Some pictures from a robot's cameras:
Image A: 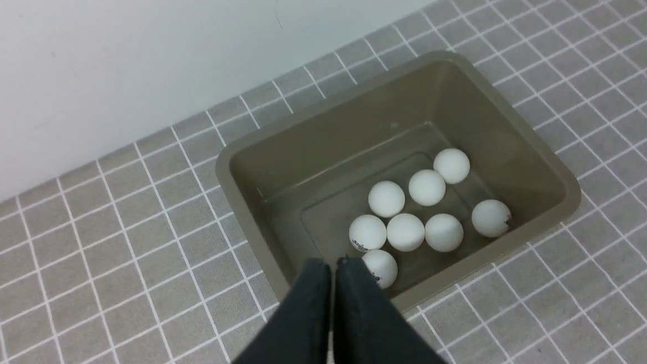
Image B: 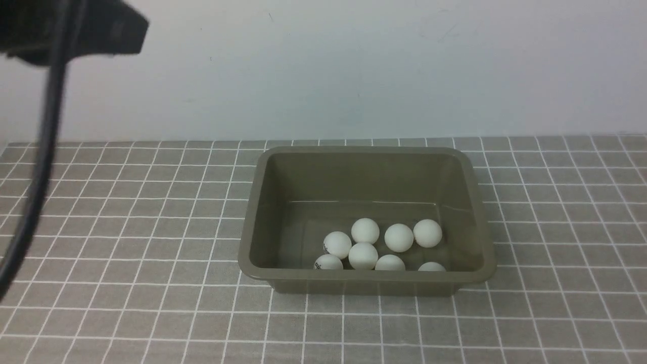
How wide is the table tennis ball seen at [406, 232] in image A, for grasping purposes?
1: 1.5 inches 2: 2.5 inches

1

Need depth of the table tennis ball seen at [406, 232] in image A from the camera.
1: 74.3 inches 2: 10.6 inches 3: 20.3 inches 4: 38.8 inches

3

